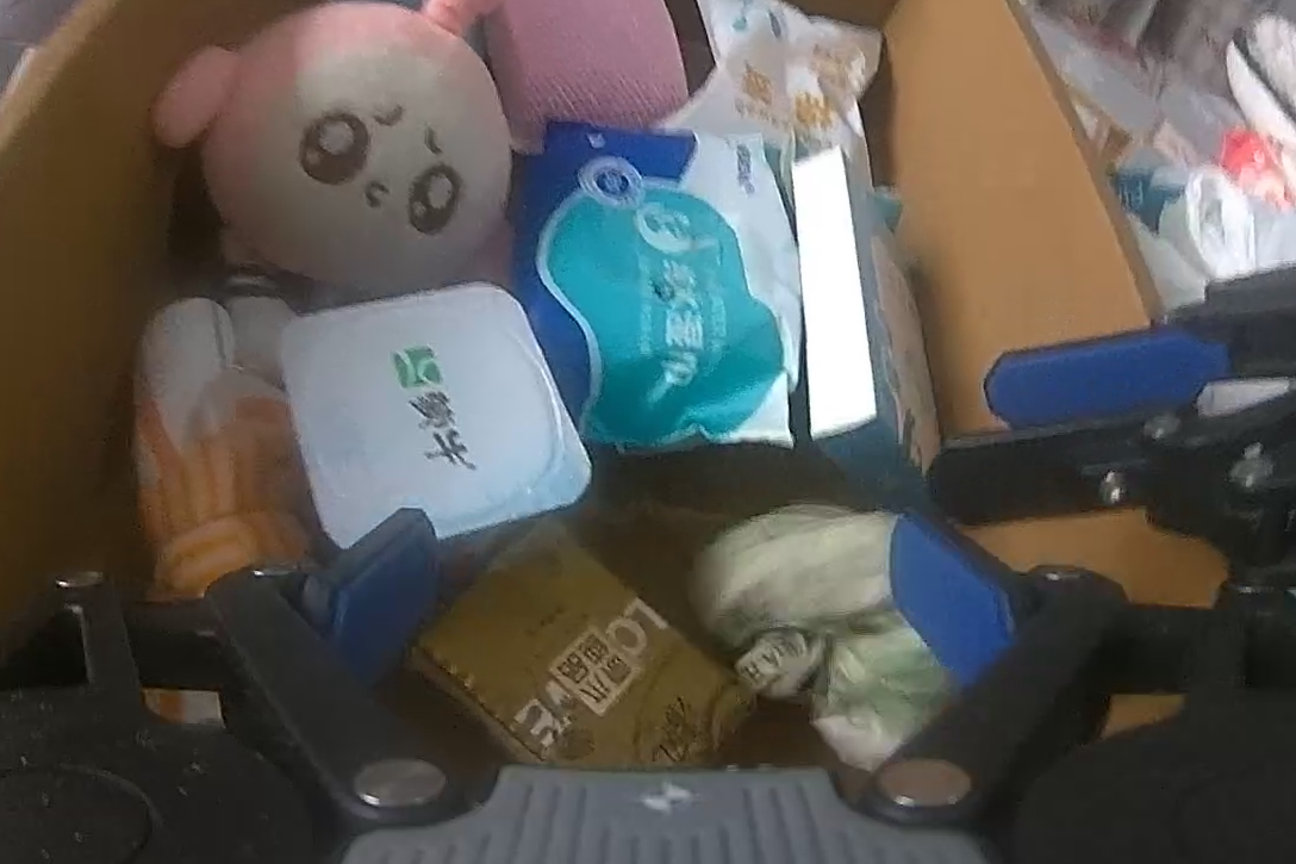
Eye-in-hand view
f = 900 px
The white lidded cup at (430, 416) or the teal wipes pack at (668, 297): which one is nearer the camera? The white lidded cup
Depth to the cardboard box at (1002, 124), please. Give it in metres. 0.290 metres
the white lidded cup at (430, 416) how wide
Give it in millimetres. 56 millimetres
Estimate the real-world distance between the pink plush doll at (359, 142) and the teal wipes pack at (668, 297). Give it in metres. 0.089 metres
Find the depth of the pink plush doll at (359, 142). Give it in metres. 0.206 metres
